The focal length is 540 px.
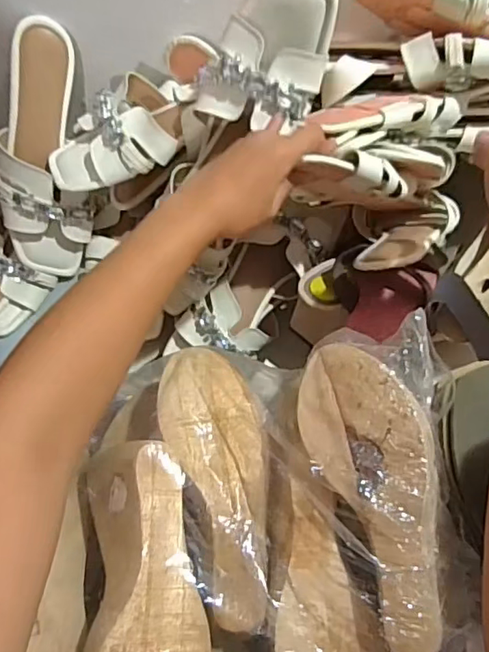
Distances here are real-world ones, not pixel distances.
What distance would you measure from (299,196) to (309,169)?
8.8 cm

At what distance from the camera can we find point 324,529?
355 mm

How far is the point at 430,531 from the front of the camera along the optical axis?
1.066 feet

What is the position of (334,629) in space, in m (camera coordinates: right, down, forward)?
(0.061, 0.204, 0.332)

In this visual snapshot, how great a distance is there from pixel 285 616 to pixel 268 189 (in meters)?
0.310

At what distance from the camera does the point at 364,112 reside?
54.7cm

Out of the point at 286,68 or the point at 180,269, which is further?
the point at 286,68

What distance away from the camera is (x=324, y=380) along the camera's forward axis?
0.360 m

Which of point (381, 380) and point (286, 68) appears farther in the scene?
point (286, 68)

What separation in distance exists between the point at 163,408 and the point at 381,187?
0.268m

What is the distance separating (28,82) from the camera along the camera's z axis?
0.591 meters

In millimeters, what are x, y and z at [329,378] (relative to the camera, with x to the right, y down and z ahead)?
(57, 37, 359)

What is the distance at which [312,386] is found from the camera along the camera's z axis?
362 mm

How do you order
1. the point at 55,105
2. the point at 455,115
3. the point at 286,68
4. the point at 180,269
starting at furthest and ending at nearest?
the point at 55,105 → the point at 455,115 → the point at 286,68 → the point at 180,269

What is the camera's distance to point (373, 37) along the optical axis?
59.7cm

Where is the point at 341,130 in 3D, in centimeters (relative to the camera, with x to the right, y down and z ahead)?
(8.7, -16.8, 52.0)

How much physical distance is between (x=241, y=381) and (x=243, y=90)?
0.829ft

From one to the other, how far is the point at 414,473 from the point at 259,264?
330mm

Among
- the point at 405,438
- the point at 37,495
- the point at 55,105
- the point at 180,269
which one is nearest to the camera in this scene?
the point at 37,495

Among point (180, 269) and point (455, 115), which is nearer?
point (180, 269)

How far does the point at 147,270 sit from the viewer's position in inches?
14.46

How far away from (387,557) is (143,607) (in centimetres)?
15.5

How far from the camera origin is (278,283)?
0.615m
